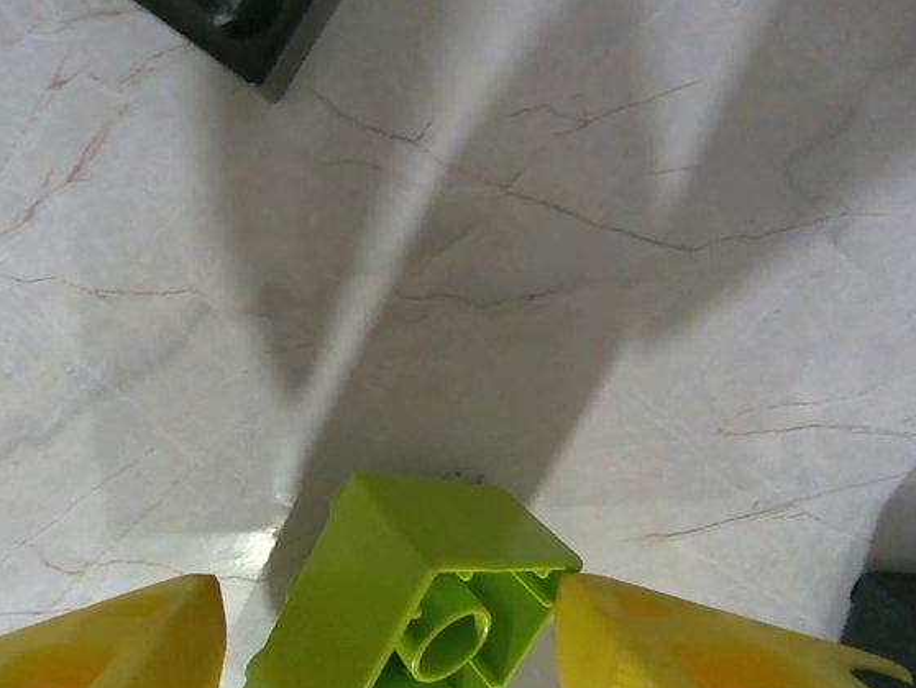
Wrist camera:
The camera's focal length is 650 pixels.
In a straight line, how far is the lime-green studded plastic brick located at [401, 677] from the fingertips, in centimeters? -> About 0.9 centimeters
